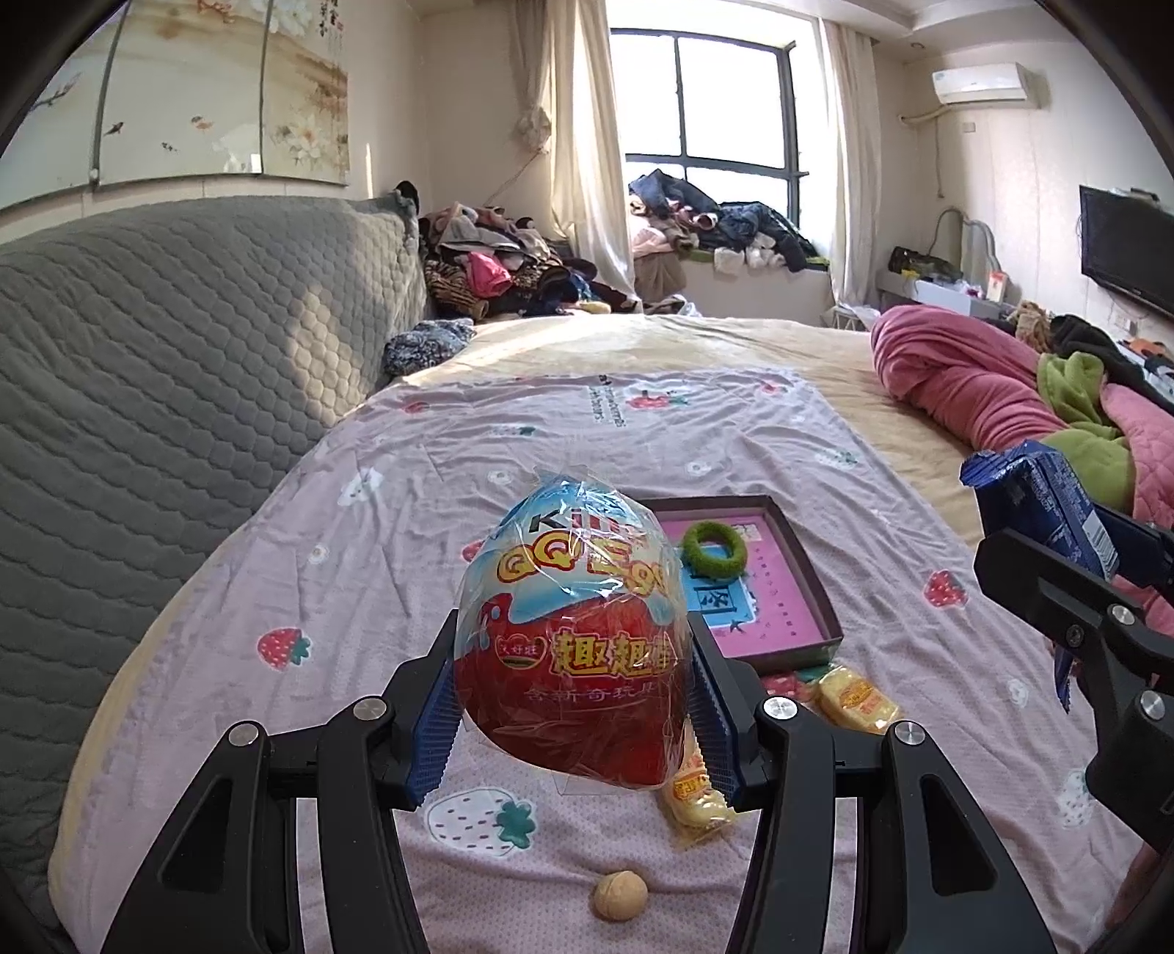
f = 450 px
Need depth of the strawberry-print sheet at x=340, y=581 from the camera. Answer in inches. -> about 18.1 inches
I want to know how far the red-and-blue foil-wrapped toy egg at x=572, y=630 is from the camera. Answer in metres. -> about 0.081 metres
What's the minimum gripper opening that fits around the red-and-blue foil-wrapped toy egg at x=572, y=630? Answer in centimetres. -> about 4.9 centimetres
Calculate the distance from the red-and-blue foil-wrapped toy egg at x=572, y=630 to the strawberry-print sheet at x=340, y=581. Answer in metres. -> about 0.470 metres
